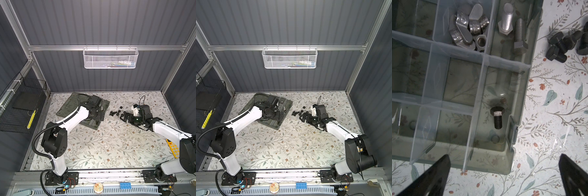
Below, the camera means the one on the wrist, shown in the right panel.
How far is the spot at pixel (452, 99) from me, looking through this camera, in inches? Roughly 8.0 inches.
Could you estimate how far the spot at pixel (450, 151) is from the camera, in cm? About 19.5 centimetres from the camera.
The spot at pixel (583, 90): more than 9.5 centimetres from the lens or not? Yes
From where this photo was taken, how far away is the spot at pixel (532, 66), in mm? Depth: 196 millimetres.
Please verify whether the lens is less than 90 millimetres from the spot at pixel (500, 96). No
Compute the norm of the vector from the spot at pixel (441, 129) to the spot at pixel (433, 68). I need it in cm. It's about 10.4 centimetres.
